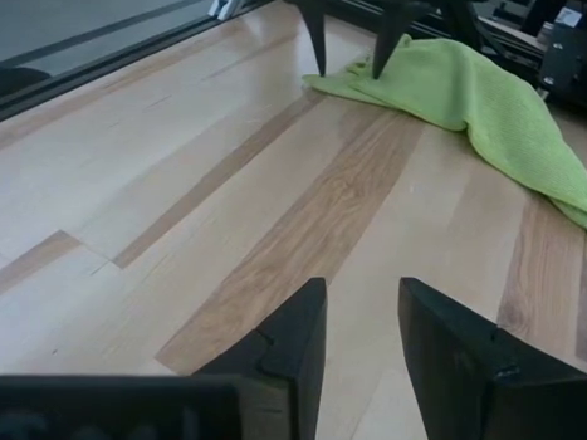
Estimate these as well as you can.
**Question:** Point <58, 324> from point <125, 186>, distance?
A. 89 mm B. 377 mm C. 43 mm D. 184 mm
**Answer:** A

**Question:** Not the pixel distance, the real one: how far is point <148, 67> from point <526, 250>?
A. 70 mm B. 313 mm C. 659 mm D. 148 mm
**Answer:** B

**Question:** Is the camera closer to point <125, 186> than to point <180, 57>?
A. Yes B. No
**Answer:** A

